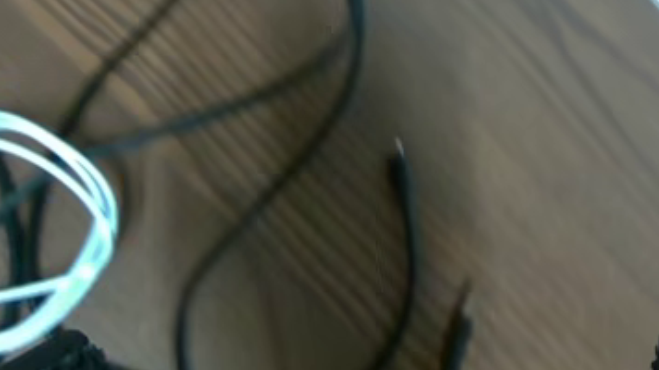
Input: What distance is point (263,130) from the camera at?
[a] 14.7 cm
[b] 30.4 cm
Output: b
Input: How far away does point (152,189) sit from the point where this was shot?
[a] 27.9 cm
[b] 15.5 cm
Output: a
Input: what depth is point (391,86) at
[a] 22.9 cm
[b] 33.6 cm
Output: b
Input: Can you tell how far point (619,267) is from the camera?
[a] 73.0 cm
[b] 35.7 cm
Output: b
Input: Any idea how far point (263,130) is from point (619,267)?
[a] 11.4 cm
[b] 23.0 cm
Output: b
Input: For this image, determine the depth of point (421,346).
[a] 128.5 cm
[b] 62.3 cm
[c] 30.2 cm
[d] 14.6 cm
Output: c
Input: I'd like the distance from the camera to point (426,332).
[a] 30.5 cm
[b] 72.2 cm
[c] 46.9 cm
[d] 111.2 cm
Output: a
